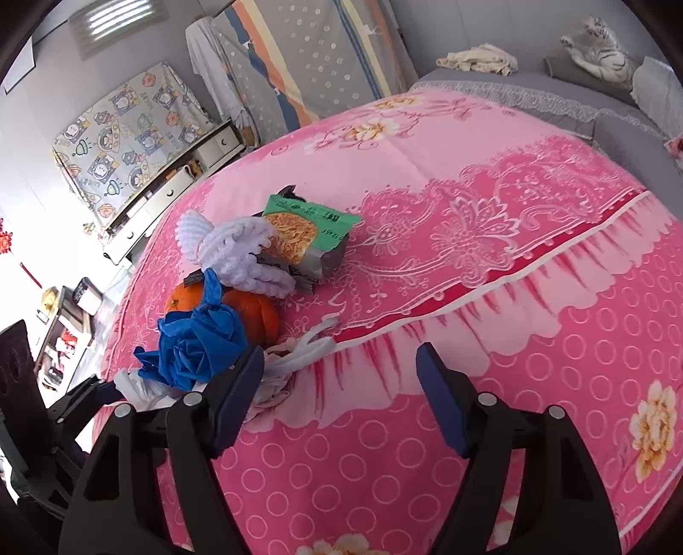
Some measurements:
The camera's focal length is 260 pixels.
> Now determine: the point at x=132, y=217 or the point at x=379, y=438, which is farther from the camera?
The point at x=132, y=217.
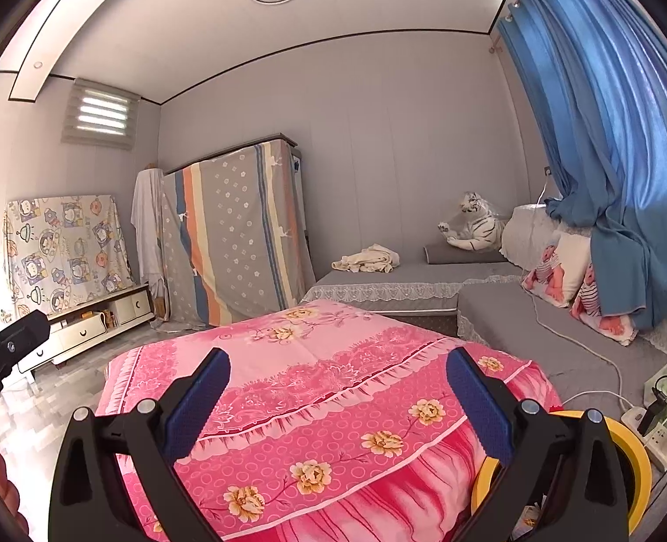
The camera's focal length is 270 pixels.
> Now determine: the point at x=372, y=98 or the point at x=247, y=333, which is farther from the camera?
The point at x=372, y=98.
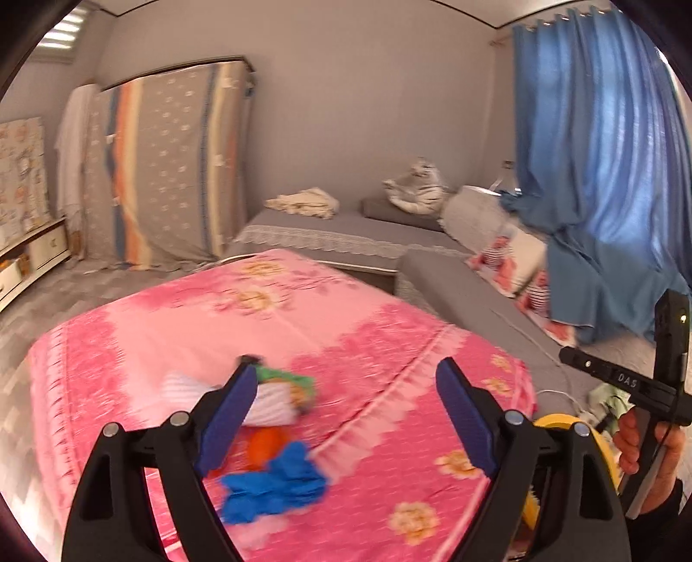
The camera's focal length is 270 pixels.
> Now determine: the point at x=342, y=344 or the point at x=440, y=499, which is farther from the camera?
The point at x=342, y=344.
